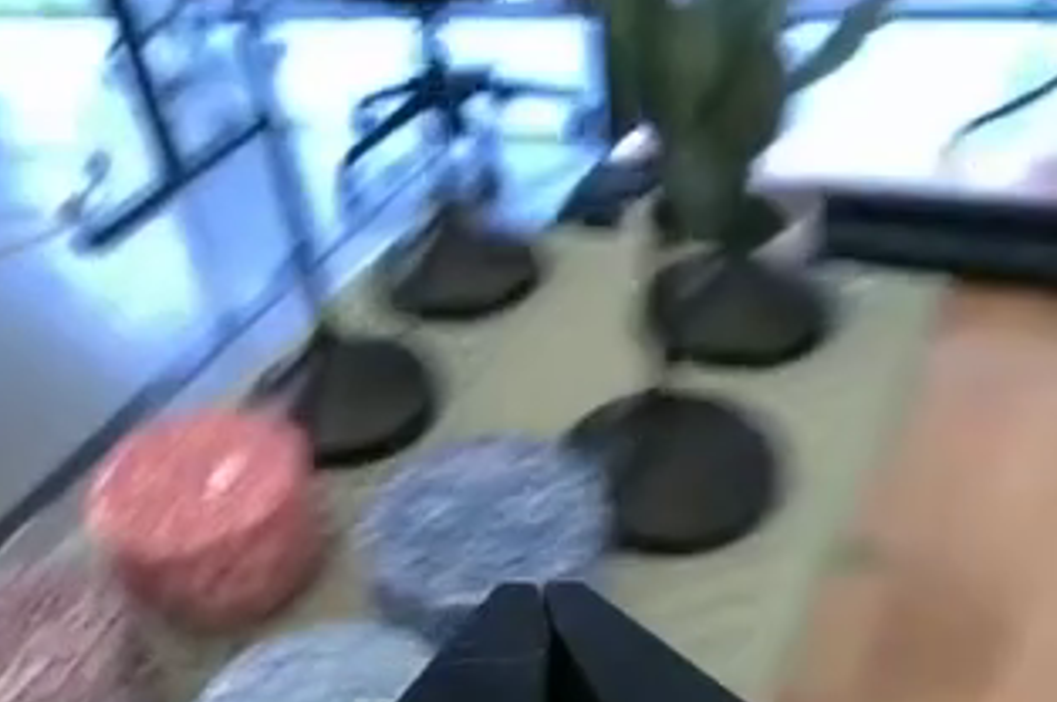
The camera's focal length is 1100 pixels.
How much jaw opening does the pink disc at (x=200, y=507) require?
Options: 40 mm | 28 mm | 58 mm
58 mm
